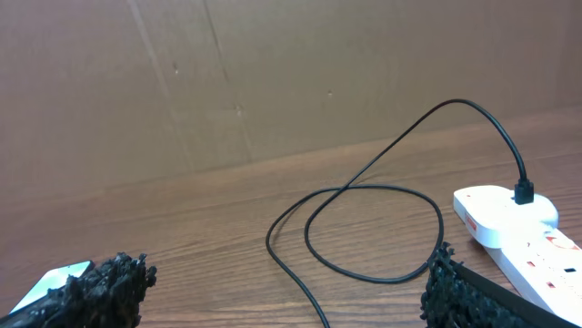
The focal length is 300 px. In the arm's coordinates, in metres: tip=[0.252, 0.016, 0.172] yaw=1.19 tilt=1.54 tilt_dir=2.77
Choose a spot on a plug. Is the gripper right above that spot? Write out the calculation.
Plug: pixel (524, 187)
Spot straight below the gripper: below the image
Gap right in the image ≈ 0.195 m
Gap up in the image ≈ 0.162 m
Image right, in the arm's axes = (cos(yaw), sin(yaw)) = (cos(1.19), sin(1.19)) = (0.372, 0.928)
Image up, in the arm's axes = (-sin(yaw), cos(yaw)) = (-0.928, 0.372)
Move = gap right × image right + gap up × image up = 0.195 × (0.372, 0.928) + 0.162 × (-0.928, 0.372) = (-0.078, 0.241) m
Target = tip + move = (0.252, 0.016) + (-0.078, 0.241) = (0.174, 0.257) m
Length of the move = √((-0.078)² + 0.241²) = 0.253 m
Lined up (within 0.02 m)? 0.253 ≥ 0.02, so no
